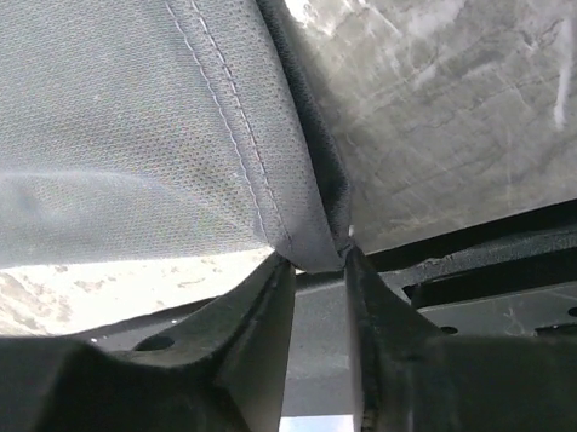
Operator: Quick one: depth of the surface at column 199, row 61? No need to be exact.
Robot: Maybe 4 inches.
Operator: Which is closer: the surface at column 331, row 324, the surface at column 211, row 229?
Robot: The nearer one is the surface at column 211, row 229.
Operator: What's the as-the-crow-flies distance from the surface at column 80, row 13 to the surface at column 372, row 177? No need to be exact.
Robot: I'd say 3 inches.
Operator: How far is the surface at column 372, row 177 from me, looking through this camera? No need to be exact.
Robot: 5 inches.
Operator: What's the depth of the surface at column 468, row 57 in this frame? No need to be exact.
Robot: That's 3 inches.
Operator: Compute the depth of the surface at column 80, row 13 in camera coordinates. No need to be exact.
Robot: The surface at column 80, row 13 sits about 4 inches away.
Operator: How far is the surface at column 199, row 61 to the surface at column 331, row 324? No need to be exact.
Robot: Best guess: 5 inches.
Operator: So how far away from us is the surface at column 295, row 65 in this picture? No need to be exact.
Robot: It's 4 inches away.
